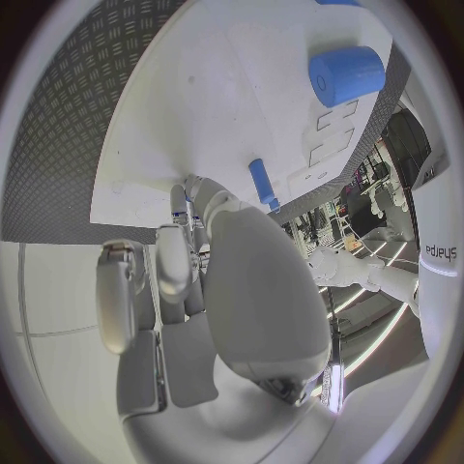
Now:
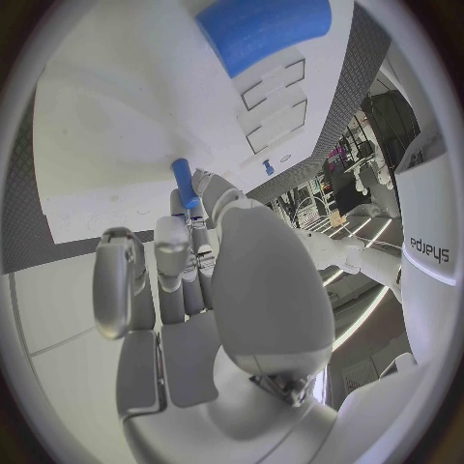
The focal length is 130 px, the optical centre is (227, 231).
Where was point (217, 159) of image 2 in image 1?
[277, 166]
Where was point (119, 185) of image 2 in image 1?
[194, 168]
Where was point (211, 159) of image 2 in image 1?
[273, 166]
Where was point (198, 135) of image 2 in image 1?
[275, 141]
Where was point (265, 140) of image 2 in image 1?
[319, 156]
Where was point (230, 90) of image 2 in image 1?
[308, 112]
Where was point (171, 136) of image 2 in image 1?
[259, 135]
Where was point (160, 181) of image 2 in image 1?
[229, 176]
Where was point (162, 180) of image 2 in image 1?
[231, 175]
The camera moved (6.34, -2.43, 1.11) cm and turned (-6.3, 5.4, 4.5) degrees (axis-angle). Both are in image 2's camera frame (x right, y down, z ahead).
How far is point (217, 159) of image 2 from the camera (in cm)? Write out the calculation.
Match in image 1: (277, 166)
Lens distortion: too large to triangulate
Estimated depth ≈ 15.8 cm
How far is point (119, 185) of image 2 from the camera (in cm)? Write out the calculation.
Match in image 1: (194, 168)
Lens distortion: too large to triangulate
Estimated depth ≈ 10.7 cm
